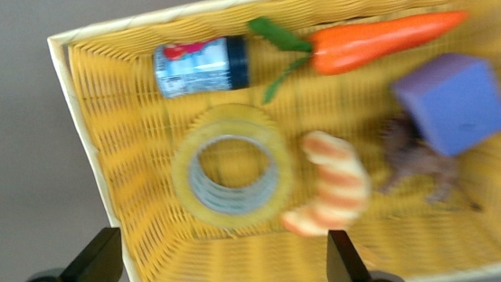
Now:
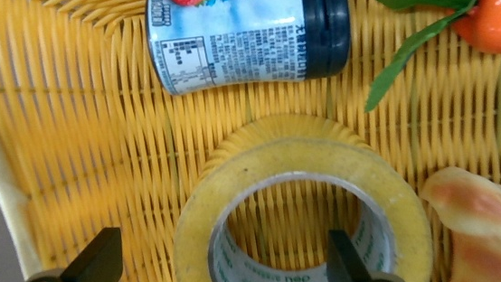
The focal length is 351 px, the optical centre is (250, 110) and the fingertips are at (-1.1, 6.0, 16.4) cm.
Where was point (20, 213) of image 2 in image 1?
[95, 158]
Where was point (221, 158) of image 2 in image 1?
[194, 128]
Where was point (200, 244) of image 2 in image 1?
[183, 169]
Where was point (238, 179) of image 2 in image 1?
[200, 139]
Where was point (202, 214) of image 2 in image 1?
[184, 156]
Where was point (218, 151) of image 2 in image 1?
[192, 124]
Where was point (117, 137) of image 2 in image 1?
[136, 118]
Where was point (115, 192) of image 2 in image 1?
[137, 147]
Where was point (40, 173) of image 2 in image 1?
[102, 138]
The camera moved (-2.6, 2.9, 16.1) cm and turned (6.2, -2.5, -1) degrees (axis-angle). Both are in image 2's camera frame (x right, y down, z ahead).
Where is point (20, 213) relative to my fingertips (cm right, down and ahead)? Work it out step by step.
Same point in image 1: (95, 158)
Lens distortion: small
With the camera's turn undone = (95, 158) rotated by (-6.2, 2.5, 1) degrees = (109, 194)
Shift in x = 109 − 20 = 89 px
Pixels from centre = 109 − 250 = -141 px
Depth = (focal length × move right − pixels from centre × move ahead) / shift = (351 × (-2.6) − (-141) × 16.1) / 89 = (-912.6 − (-2270.1)) / 89 = 1357.5 / 89 = 15.3 cm
Right of the camera ≈ -10.2 cm
Down from the camera ≈ 4.5 cm
From the fingertips = (right, down, depth) − fingertips = (-10.2, 4.5, 15.3) − (-1.1, 6.0, 16.4) = (-9.1, -1.5, -1.1) cm
Is that point where the fingertips would close? no
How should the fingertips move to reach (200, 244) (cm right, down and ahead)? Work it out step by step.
Same point in image 1: (183, 169)
Lens distortion: small
With the camera's turn undone = (183, 169) rotated by (-6.2, 2.5, 1) degrees = (196, 207)
Shift in y = 207 − 244 = -37 px
Pixels from centre = 207 − 110 = 97 px
Depth = (focal length × move down − pixels from centre × move ahead) / shift = (351 × 2.9 − 97 × 16.1) / (-37) = (1017.9 − 1561.7) / (-37) = -543.8 / (-37) = 14.7 cm
Right of the camera = (x − centre x) × depth / focal length = (200 − 250) × 14.7 / 351 = -2.1 cm
Down from the camera = (y − centre y) × depth / focal length = (244 − 110) × 14.7 / 351 = 5.6 cm
From the fingertips = (right, down, depth) − fingertips = (-2.1, 5.6, 14.7) − (-1.1, 6.0, 16.4) = (-1.0, -0.4, -1.7) cm
Is that point where the fingertips would close? yes
